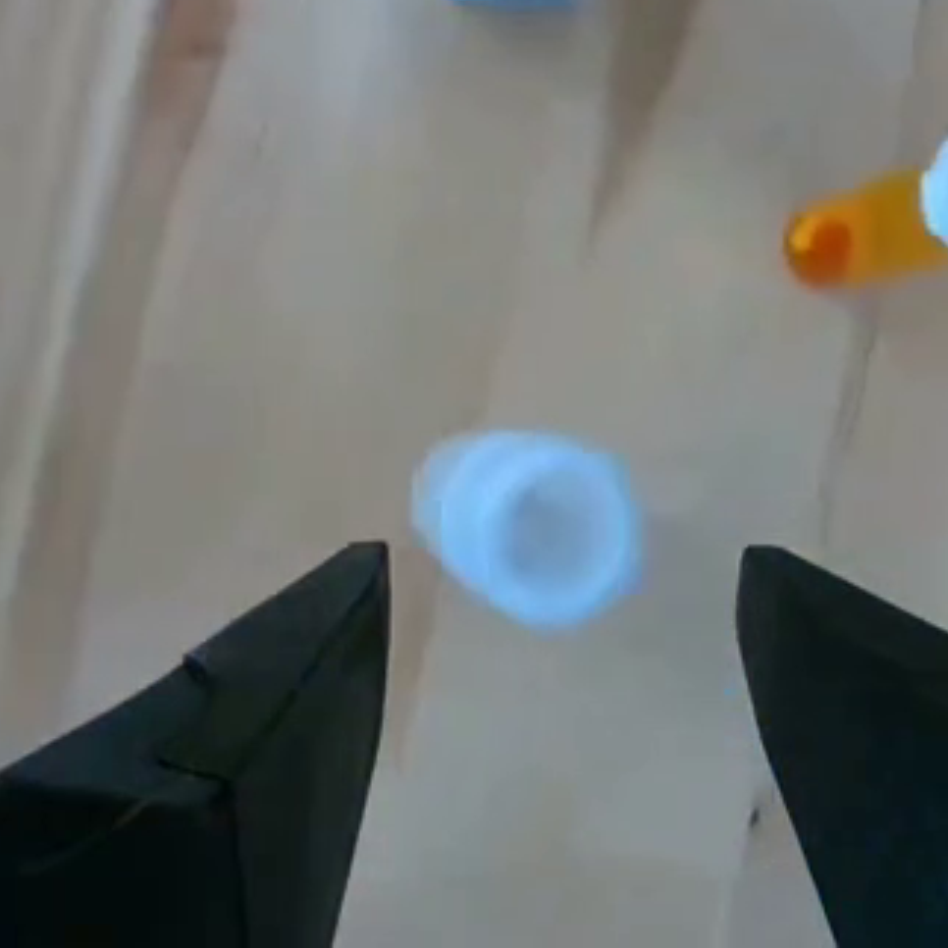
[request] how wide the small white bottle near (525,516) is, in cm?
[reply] Approximately 5.5 cm.
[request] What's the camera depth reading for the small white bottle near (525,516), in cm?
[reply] 22.6 cm.
